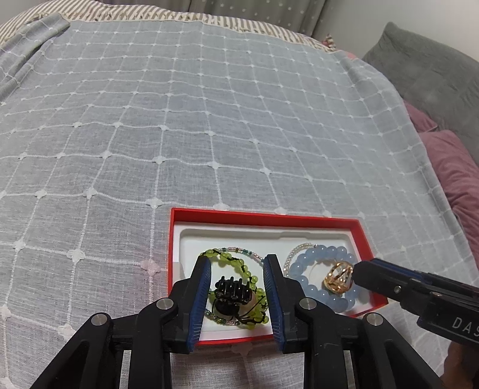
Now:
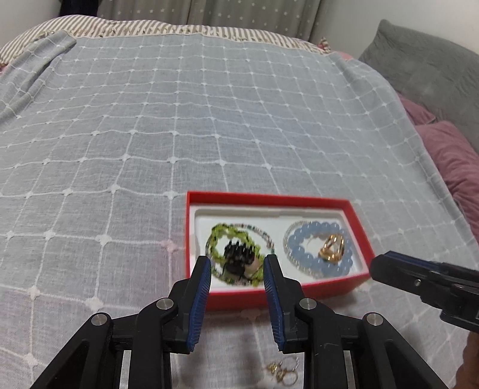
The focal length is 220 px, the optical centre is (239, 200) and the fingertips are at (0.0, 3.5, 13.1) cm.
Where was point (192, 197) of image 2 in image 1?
[178, 215]
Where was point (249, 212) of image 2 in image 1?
[245, 233]
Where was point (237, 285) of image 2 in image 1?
[229, 325]
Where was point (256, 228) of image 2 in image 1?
[253, 254]
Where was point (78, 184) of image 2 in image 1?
[53, 185]
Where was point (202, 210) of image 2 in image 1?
[190, 230]
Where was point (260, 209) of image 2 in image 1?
[259, 230]
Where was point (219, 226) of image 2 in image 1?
[209, 252]
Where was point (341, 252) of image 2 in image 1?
[348, 282]
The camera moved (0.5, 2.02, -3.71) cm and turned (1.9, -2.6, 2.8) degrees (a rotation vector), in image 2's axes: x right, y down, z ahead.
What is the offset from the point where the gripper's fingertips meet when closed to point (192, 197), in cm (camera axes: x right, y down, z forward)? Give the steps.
In image 1: (178, 215)
Lens distortion: small
Corrected for the turn = (178, 215) rotated by (-1.9, 2.6, -2.8) degrees = (189, 225)
Shift in y = 225 - 197 = 28 px
Pixels from centre = 225 - 200 = 25 px
Depth = (focal length * move down - pixels from centre * move ahead) / shift = (220 * 2.02 - 25 * (-3.71)) / 28 = (444.4 - (-92.75)) / 28 = 537.15 / 28 = 19.2 cm
Right of the camera = (x - centre x) * depth / focal length = (192 - 239) * 19.2 / 220 = -4.1 cm
Down from the camera = (y - centre y) * depth / focal length = (197 - 200) * 19.2 / 220 = -0.3 cm
Offset = (right, down, depth) - fingertips = (-4.1, -0.3, 19.2) - (0.0, 3.5, 13.1) = (-4.1, -3.8, 6.1) cm
Between the fingers? no
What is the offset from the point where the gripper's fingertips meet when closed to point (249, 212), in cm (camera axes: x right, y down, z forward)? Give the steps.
In image 1: (245, 233)
Lens distortion: small
Corrected for the turn = (245, 233) rotated by (-1.9, 2.6, -2.8) degrees = (257, 240)
Shift in y = 240 - 212 = 28 px
Pixels from centre = 240 - 200 = 40 px
Depth = (focal length * move down - pixels from centre * move ahead) / shift = (220 * 2.02 - 40 * (-3.71)) / 28 = (444.4 - (-148.4)) / 28 = 592.8 / 28 = 21.2 cm
Right of the camera = (x - centre x) * depth / focal length = (249 - 239) * 21.2 / 220 = 1.0 cm
Down from the camera = (y - centre y) * depth / focal length = (212 - 200) * 21.2 / 220 = 1.2 cm
Offset = (right, down, depth) - fingertips = (1.0, 1.2, 21.2) - (0.0, 3.5, 13.1) = (1.0, -2.3, 8.1) cm
Between the fingers? no
